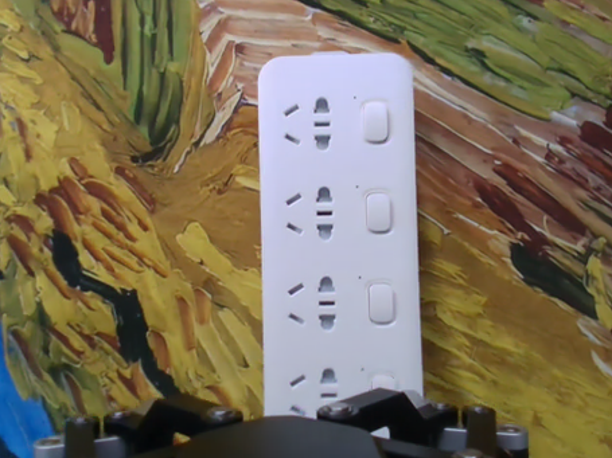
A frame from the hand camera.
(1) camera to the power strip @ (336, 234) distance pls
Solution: 0.280 meters
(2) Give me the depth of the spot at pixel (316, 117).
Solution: 0.280 meters
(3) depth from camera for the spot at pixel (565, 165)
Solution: 0.312 meters
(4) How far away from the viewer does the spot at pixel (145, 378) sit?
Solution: 0.305 meters
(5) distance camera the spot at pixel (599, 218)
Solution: 0.312 meters
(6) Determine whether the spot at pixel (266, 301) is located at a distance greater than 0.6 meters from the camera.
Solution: no
